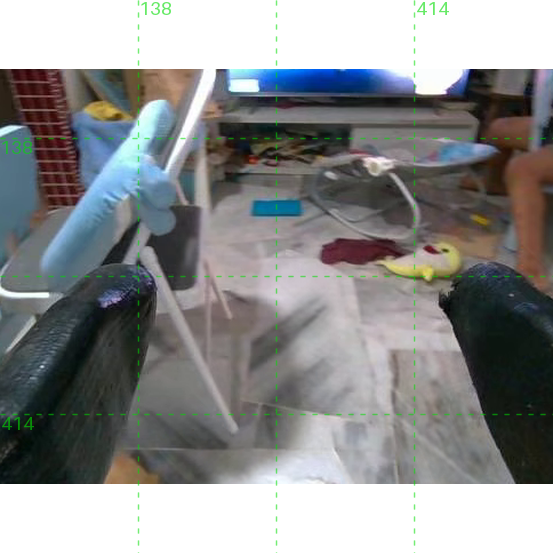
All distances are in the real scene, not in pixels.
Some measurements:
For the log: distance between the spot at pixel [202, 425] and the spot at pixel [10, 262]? 21.3 in.
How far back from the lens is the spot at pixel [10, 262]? 35.1 in.
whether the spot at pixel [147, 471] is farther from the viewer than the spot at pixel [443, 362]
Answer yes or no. No.
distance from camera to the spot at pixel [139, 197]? 27.2 in.
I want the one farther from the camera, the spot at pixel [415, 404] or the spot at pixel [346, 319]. The spot at pixel [346, 319].
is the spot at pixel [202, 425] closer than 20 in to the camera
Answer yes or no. No.
